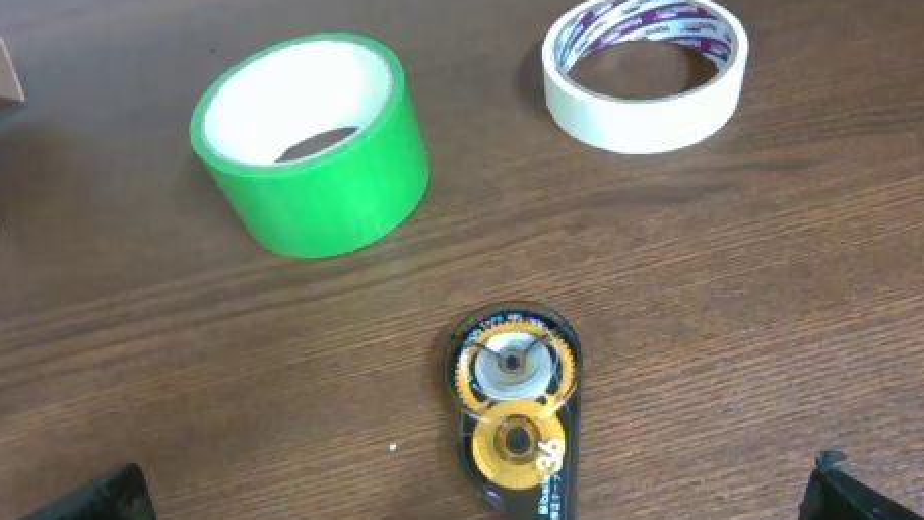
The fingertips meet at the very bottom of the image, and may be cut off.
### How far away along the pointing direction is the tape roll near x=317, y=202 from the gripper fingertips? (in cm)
16.8 centimetres

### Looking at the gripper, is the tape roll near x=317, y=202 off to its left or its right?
left

